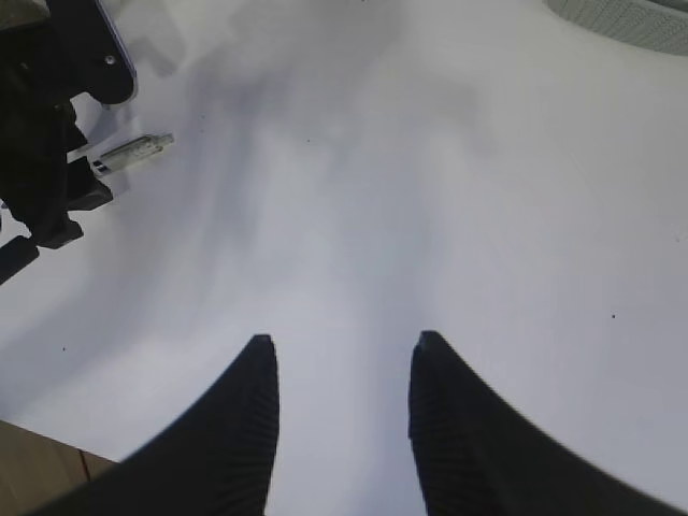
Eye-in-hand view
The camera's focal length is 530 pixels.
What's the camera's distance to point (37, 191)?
Its depth is about 27.3 cm.
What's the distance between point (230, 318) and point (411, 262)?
They're about 14.1 cm apart.
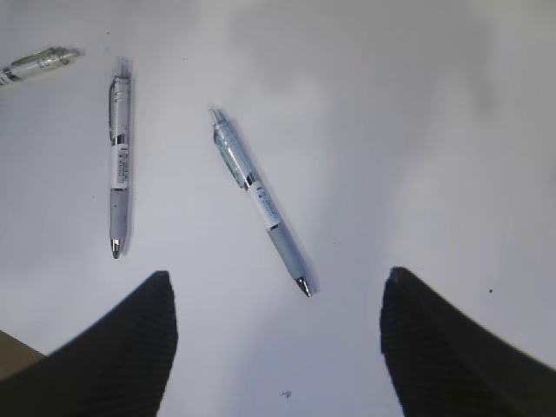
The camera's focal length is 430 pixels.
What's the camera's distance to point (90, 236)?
Its depth is about 34.4 cm.
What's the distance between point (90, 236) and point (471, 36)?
They're about 31.1 cm apart.
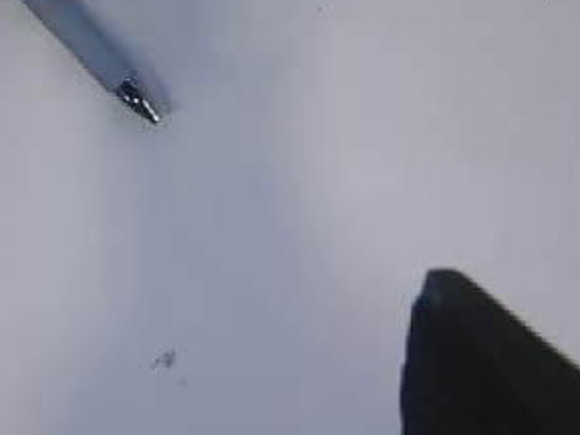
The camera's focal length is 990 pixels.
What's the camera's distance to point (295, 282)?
Its depth is about 31.5 cm.
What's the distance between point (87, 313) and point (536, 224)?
They're about 14.2 cm apart.
